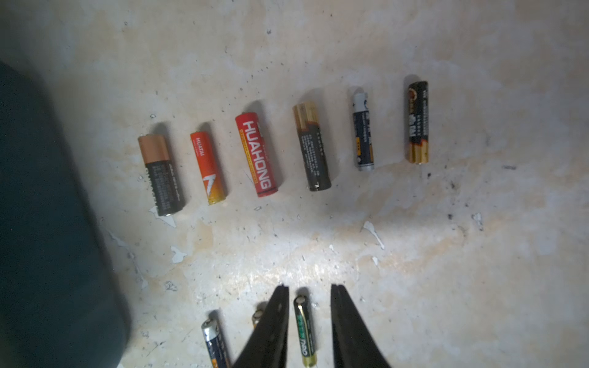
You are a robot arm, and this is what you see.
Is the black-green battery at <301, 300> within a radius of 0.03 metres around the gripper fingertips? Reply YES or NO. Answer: NO.
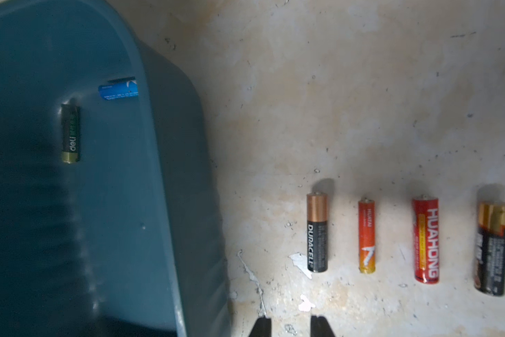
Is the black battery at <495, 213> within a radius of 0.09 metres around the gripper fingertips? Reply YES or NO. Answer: NO.
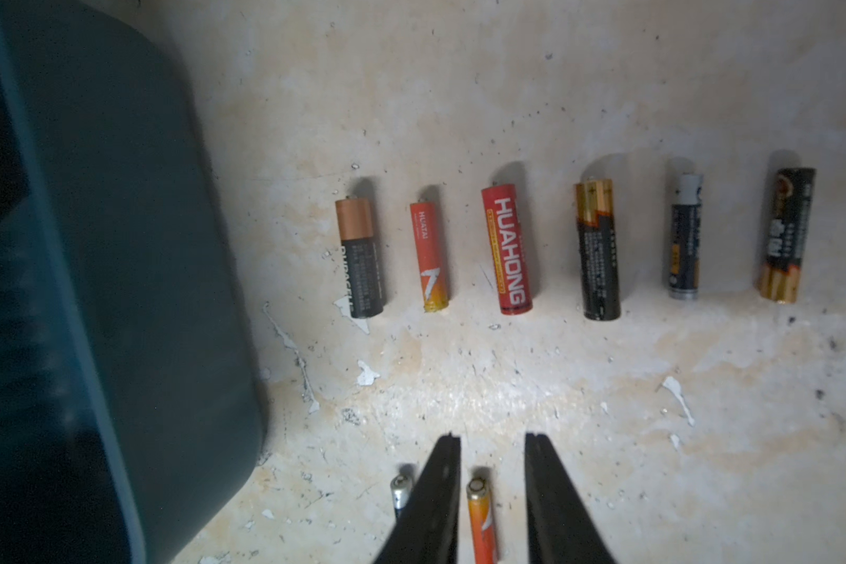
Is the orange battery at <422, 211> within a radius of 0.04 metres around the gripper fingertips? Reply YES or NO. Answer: NO.
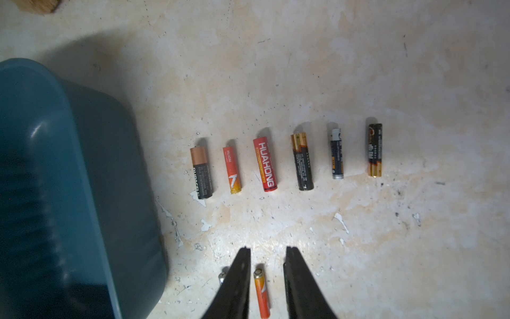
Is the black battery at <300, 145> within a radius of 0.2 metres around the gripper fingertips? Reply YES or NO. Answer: YES.
